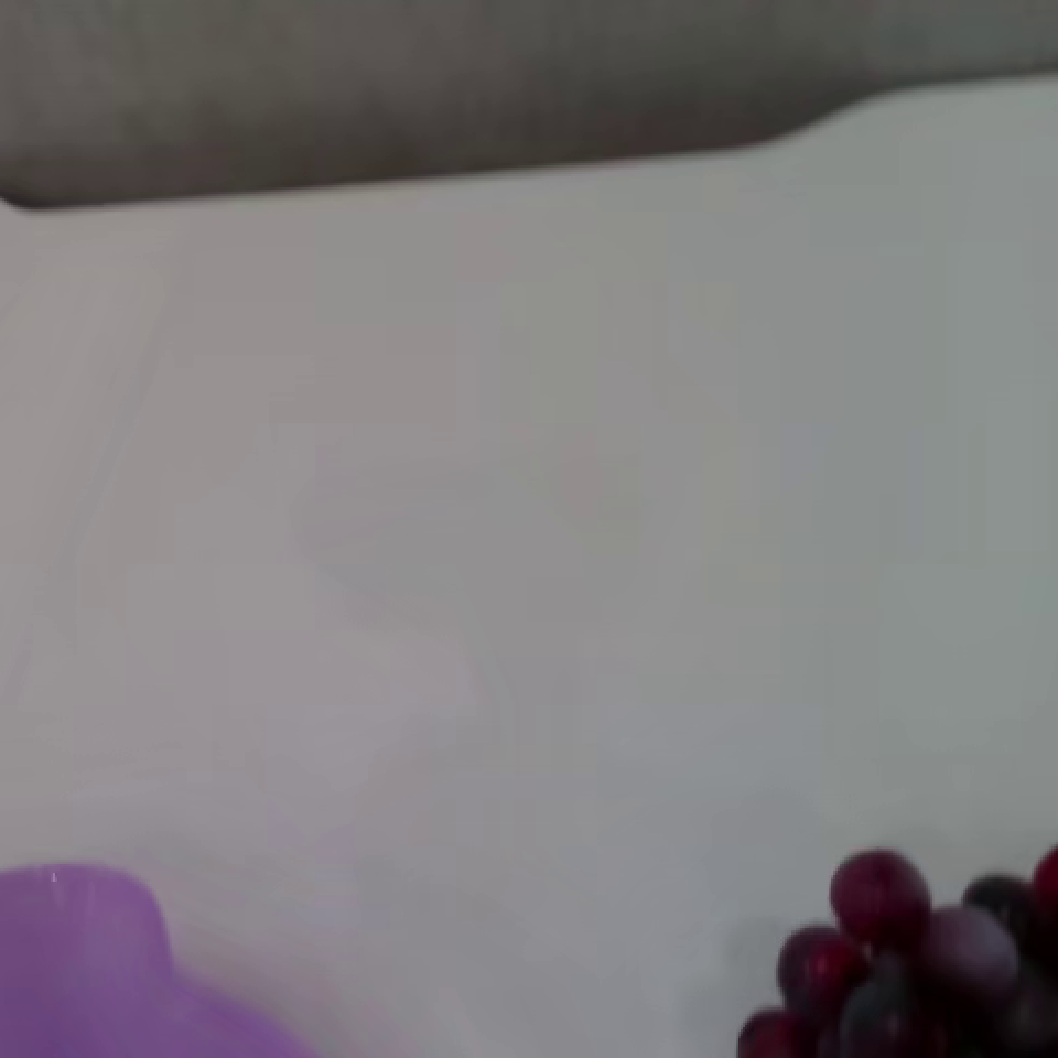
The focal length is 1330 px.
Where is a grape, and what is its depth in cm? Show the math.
Position in the image: (880, 898)
Edges: (832, 899), (929, 899)
Span in the image = 929 − 832 = 97 px
Physical span ≈ 1.8 cm
Distance from the camera = focal length × physical span ÷ span in the image = 1330 × 1.8 ÷ 97 = 24.7 cm
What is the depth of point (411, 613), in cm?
39.9
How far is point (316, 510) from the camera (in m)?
0.438
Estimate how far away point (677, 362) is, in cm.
43.4
